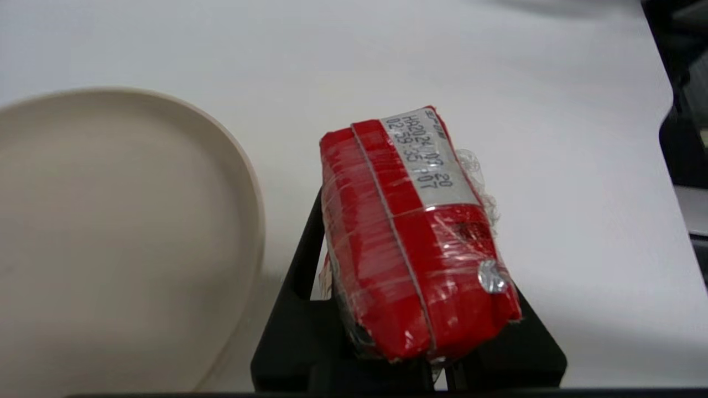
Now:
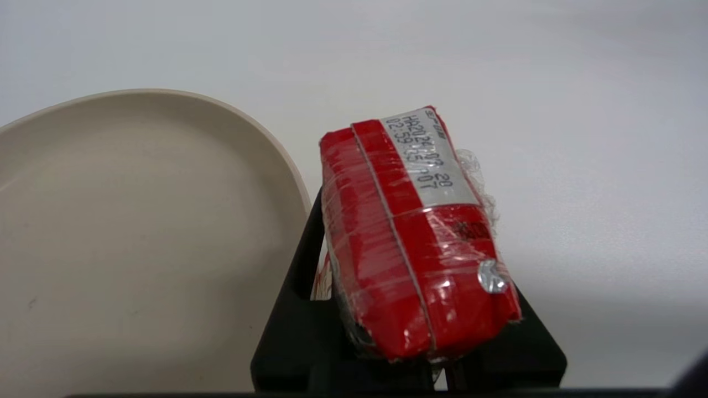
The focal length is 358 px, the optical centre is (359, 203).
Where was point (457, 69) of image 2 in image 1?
[414, 97]
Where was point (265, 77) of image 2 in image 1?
[242, 85]
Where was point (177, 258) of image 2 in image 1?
[143, 243]
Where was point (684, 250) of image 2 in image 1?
[573, 275]
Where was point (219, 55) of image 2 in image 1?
[202, 59]
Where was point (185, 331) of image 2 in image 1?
[143, 307]
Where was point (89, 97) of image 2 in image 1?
[76, 89]
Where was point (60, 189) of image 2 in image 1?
[41, 169]
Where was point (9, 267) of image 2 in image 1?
out of view
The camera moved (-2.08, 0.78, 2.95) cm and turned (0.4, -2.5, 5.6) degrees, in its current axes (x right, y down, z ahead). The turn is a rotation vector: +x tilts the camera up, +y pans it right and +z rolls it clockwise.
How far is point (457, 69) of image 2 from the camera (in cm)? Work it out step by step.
Match in image 1: (414, 97)
Lens distortion: small
Without the rotation = (414, 97) rotated by (-0.4, 2.5, -5.6) degrees = (419, 93)
Shift in x = 419 − 457 = -38 px
Pixels from centre = 419 − 359 = 60 px
Depth = (focal length × move right − pixels from centre × move ahead) / shift = (358 × (-2.08) − 60 × 2.95) / (-38) = (-744.64 − 177) / (-38) = -921.64 / (-38) = 24.3 cm
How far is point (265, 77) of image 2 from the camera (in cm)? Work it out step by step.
Match in image 1: (242, 85)
Lens distortion: small
Without the rotation = (242, 85) rotated by (-0.4, 2.5, -5.6) degrees = (249, 100)
Shift in y = 100 − 77 = 23 px
Pixels from centre = 100 − 203 = -103 px
Depth = (focal length × move down − pixels from centre × move ahead) / shift = (358 × 0.78 − (-103) × 2.95) / 23 = (279.24 − (-303.85)) / 23 = 583.09 / 23 = 25.4 cm
